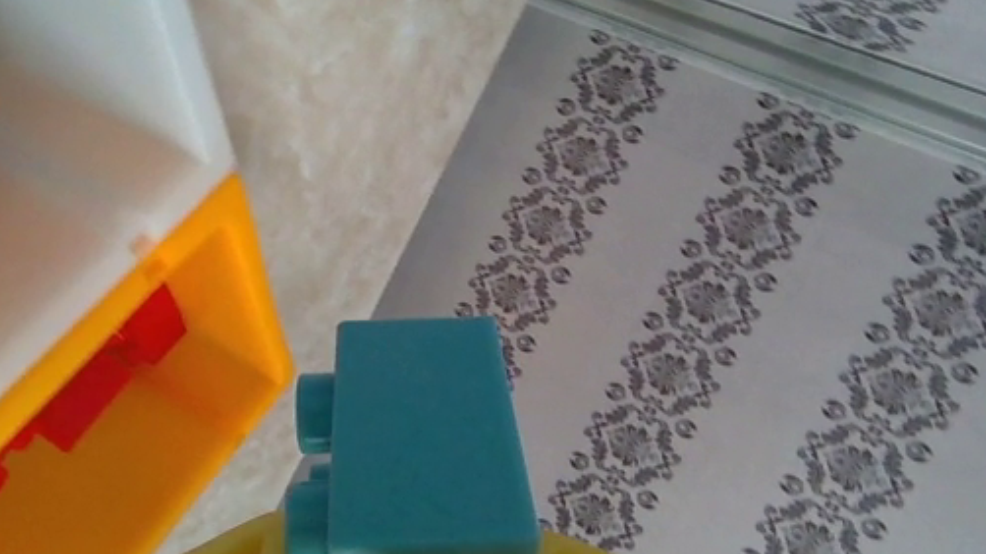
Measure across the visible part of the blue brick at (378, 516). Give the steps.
Actual size ≈ 2.4 cm
Opposite edges: (287, 519), (534, 513)
Size in the image = √((534 - 287)² + (519 - 513)²) = 247 px
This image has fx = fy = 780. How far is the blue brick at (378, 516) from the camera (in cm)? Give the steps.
Distance from the camera = focal length × actual size / size in the image = 780 × 2.4 / 247 = 7.6 cm
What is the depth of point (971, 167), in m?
0.508
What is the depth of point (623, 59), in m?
0.591
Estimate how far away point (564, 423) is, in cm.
59.0
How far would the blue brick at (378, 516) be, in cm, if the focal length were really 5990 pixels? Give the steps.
Distance from the camera = focal length × actual size / size in the image = 5990 × 2.4 / 247 = 58.2 cm
